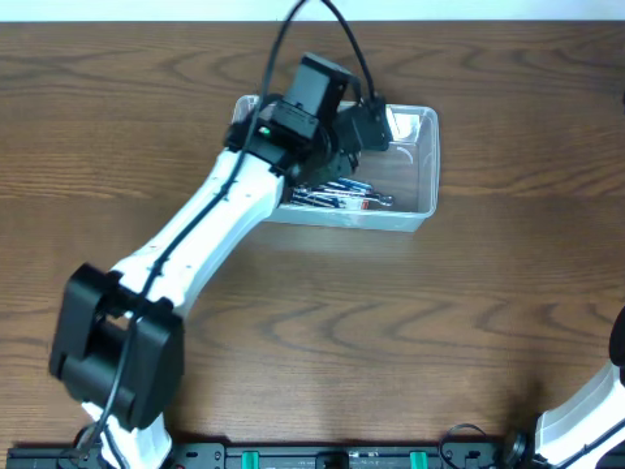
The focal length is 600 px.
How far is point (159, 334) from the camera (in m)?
0.430
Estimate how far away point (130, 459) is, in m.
0.598
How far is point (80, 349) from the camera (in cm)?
46.2
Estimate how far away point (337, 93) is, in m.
0.621
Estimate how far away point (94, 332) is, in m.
0.488
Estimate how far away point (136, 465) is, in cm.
62.0
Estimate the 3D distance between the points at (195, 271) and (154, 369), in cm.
8.3
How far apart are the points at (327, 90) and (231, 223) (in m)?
0.189
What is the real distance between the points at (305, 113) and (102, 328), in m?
0.287
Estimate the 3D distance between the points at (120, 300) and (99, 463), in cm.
29.8
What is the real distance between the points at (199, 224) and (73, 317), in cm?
12.2
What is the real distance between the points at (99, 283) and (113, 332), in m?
0.066
